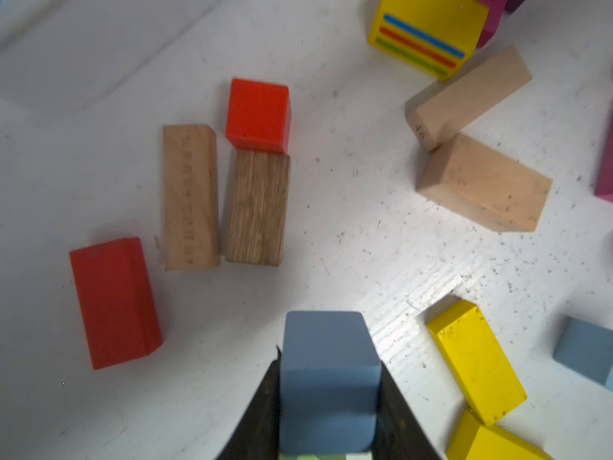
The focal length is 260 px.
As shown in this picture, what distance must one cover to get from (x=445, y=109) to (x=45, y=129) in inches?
9.25

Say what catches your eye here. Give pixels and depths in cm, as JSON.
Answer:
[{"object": "blue building blocks", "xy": [329, 378], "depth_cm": 7.6}]

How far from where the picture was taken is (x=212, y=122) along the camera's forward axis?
0.528 feet

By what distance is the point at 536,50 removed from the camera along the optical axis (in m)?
0.161

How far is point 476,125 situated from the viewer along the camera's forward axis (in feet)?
0.527

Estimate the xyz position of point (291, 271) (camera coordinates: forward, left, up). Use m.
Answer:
(0.159, 0.008, -0.023)

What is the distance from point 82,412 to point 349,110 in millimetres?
228

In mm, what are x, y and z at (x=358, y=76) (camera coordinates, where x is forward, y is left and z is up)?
(161, -34, 92)

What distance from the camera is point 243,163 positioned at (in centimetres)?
14.5

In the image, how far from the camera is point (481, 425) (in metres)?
0.144

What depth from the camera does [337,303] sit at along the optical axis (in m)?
0.159

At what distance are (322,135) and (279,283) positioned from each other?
3.52 inches

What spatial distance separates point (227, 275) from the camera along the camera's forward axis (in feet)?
0.521

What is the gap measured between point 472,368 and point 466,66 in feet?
0.583

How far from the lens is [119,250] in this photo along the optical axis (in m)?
0.145
